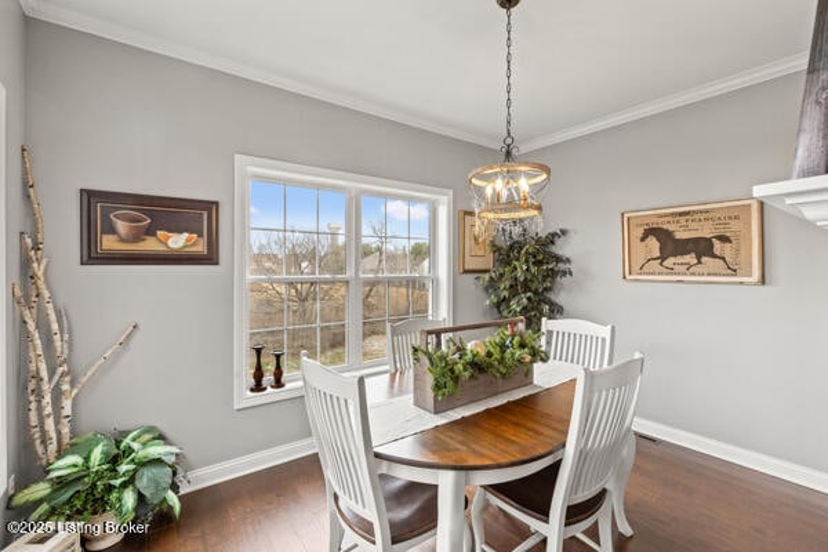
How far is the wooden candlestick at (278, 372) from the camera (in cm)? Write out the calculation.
Edges: (278, 349), (277, 389)
Physical span ≈ 28.6 cm
Apparent span = √((278 - 277)² + (389 - 349)²) = 40 px
Focal length ≈ 380 px
Distance = focal length × physical span / apparent span = 380 × 28.6 / 40 = 271.7 cm
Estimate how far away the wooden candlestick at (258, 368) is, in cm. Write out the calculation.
Edges: (258, 343), (258, 392)
Physical span ≈ 34.8 cm
Apparent span = 392 - 343 = 49 px
Distance = focal length × physical span / apparent span = 380 × 34.8 / 49 = 269.9 cm
